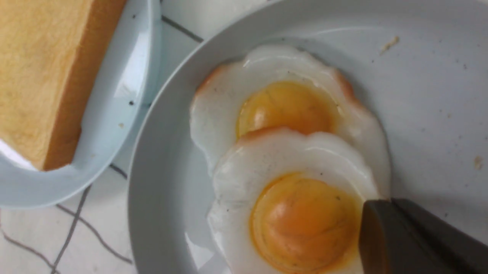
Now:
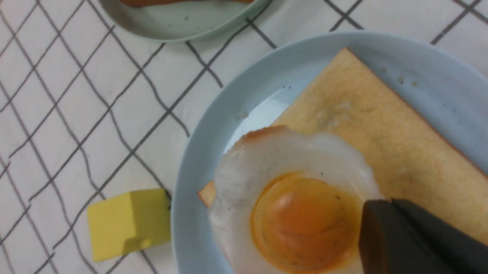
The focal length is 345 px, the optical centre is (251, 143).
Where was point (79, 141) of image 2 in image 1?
out of view
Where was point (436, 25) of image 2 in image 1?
out of view
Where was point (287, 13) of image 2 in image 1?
out of view
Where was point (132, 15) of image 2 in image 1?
out of view
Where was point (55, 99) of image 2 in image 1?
out of view
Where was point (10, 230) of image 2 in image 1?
out of view
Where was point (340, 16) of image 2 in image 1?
out of view
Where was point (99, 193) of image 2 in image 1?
out of view
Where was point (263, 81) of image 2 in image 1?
out of view
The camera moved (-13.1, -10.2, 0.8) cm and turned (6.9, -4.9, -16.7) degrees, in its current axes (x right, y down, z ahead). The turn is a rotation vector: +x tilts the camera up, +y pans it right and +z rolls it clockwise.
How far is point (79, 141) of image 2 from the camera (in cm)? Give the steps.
In image 1: out of view, so can't triangulate
Estimated depth: about 28.2 cm
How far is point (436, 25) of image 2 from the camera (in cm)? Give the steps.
In image 1: out of view, so can't triangulate
Estimated depth: about 18.6 cm
